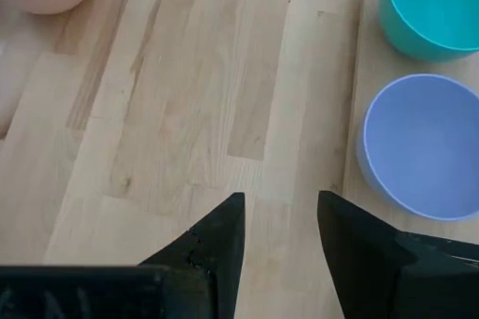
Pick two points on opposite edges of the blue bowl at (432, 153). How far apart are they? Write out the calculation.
True size: about 14.0 cm
Opposite edges: (409, 210), (462, 86)
Size in the image = sqrt((462 - 409)^2 + (210 - 86)^2) = 135 px
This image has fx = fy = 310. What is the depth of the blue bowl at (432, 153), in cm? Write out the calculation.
Distance from the camera = focal length * true size / size in the image = 310 * 14.0 / 135 = 32.1 cm
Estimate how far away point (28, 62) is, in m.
0.411
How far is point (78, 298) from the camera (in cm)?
3.6
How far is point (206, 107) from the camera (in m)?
0.411
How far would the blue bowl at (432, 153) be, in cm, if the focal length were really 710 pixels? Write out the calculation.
Distance from the camera = focal length * true size / size in the image = 710 * 14.0 / 135 = 73.6 cm
